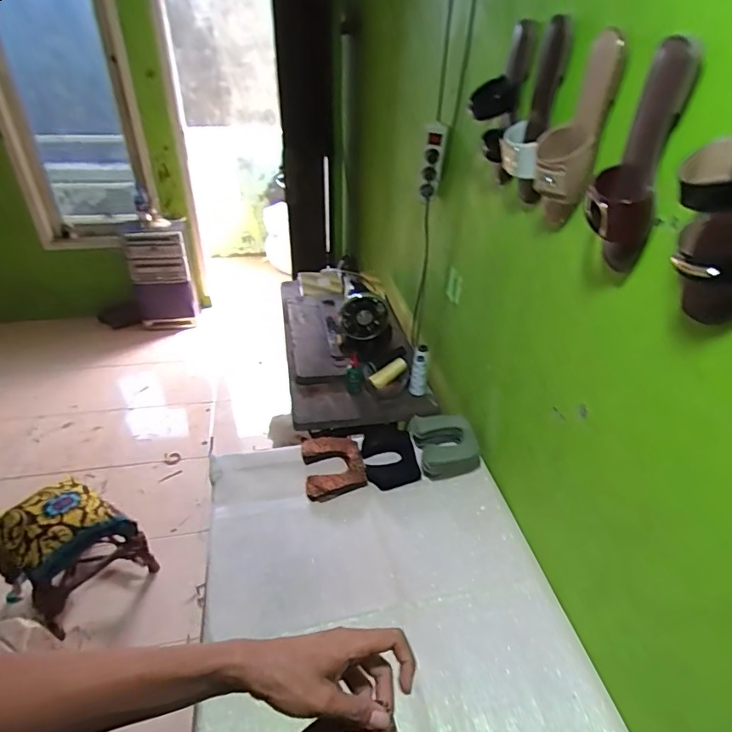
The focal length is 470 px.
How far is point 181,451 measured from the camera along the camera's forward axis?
2197mm

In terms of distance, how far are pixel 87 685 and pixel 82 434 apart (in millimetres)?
2048

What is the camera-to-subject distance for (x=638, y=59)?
541 mm

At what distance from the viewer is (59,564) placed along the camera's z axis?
1.256 m

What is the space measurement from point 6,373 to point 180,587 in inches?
59.13

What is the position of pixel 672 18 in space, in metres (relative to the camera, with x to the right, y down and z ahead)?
(0.327, -0.369, 0.511)

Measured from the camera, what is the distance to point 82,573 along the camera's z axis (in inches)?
58.20

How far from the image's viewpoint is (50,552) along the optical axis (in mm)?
1284

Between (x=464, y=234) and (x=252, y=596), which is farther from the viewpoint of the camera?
(x=464, y=234)

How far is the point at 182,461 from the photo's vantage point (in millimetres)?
2198

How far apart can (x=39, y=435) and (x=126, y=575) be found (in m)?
0.865

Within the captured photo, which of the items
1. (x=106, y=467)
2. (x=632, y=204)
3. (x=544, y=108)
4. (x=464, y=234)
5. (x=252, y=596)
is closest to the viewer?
(x=632, y=204)

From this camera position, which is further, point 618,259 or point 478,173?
point 478,173

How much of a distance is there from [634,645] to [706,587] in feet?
0.500

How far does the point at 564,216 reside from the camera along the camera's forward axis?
0.711 metres

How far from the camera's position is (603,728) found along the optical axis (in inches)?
25.76

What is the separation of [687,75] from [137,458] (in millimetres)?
2263

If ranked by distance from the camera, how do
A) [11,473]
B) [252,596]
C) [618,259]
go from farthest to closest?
1. [11,473]
2. [252,596]
3. [618,259]

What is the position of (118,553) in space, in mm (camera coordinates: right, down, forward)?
(-770, 589, 1481)

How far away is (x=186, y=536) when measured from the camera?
176.2cm

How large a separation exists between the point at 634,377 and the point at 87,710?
664 millimetres

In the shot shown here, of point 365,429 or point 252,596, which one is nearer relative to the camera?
point 252,596

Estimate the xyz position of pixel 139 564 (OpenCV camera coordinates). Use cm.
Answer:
(-76.4, 67.5, 160.5)
